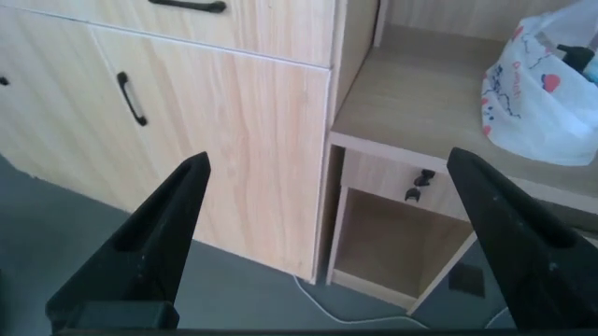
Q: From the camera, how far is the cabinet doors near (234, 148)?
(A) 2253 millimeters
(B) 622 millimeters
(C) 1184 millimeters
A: (B) 622 millimeters
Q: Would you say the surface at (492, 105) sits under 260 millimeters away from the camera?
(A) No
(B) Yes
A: (A) No
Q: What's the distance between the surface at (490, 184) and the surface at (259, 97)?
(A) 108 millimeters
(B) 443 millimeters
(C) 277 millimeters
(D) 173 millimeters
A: (B) 443 millimeters
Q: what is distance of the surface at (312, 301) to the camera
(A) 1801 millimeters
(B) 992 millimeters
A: (B) 992 millimeters
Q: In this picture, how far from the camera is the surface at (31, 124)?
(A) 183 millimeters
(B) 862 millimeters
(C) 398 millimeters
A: (B) 862 millimeters
